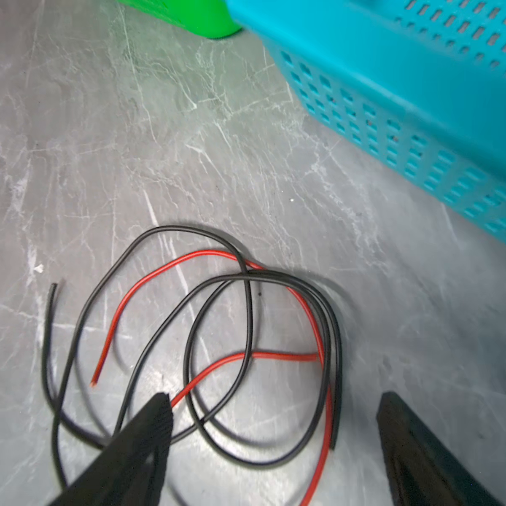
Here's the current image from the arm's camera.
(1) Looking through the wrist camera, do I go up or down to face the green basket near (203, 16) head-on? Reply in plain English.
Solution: In this camera frame, the fingers aim at the green basket near (203, 16) once they move up.
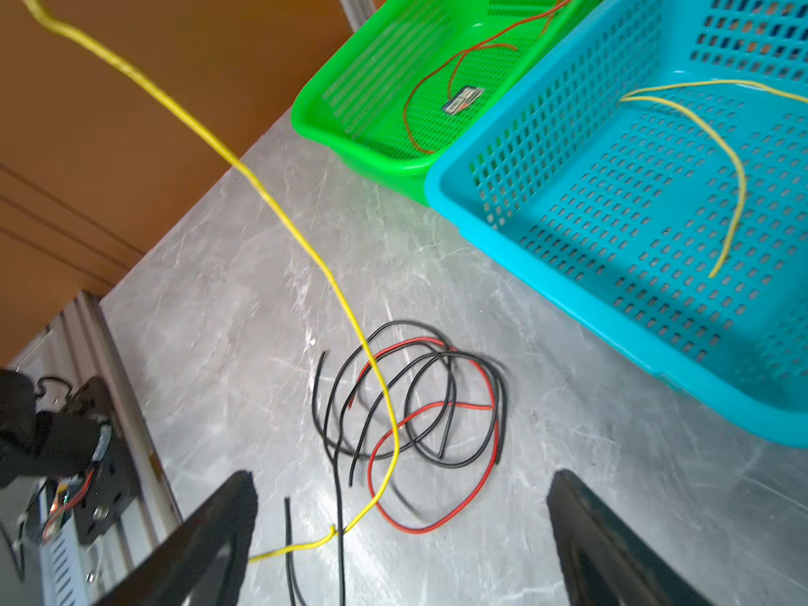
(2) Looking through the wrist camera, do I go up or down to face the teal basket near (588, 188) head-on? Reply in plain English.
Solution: In this camera frame, the fingers aim at the teal basket near (588, 188) once they move up.
